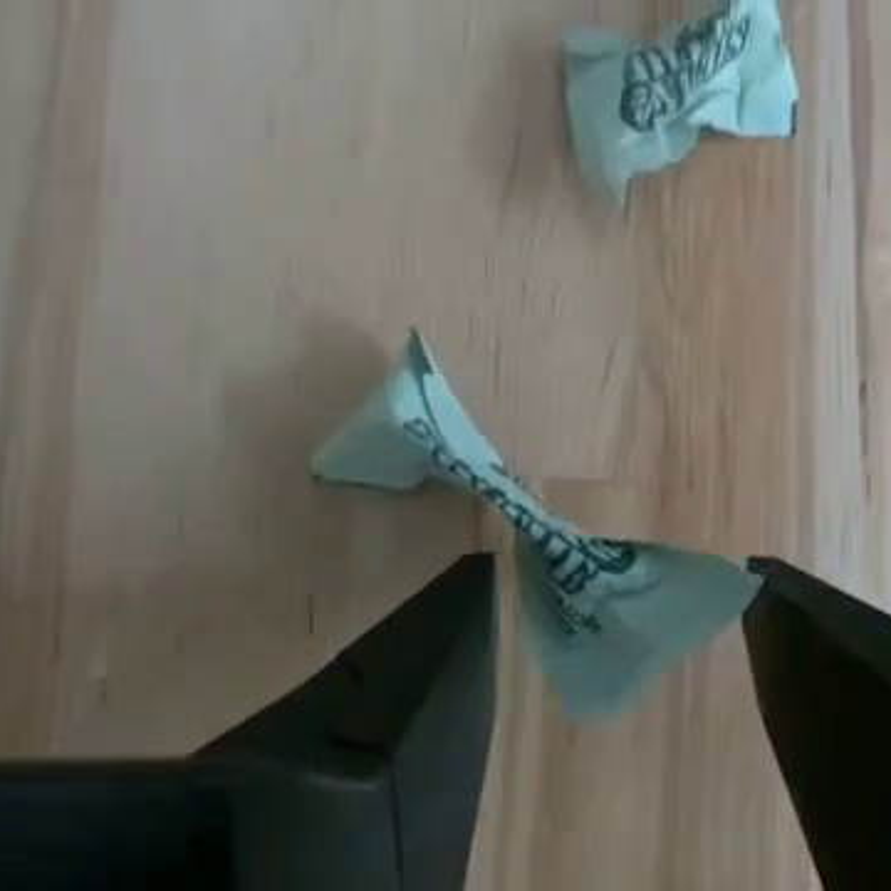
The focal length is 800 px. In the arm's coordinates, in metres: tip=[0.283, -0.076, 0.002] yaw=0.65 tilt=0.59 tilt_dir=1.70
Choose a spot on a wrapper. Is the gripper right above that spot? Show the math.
Wrapper: pixel (540, 535)
Where the gripper would land: (636, 584)
Offset right in the image ≈ -0.014 m
Offset up in the image ≈ 0.007 m
Image right, in the arm's axes = (cos(yaw), sin(yaw)) = (cos(0.65), sin(0.65)) = (0.796, 0.605)
Image up, in the arm's axes = (-sin(yaw), cos(yaw)) = (-0.605, 0.796)
Move = offset right × image right + offset up × image up = -0.014 × (0.796, 0.605) + 0.007 × (-0.605, 0.796) = (-0.015, -0.003) m
Target = tip + move = (0.283, -0.076) + (-0.015, -0.003) = (0.268, -0.079) m
Distance to move = √((-0.015)² + (-0.003)²) = 0.015 m
Lined up (within 0.02 m)? 0.015 < 0.02, so yes
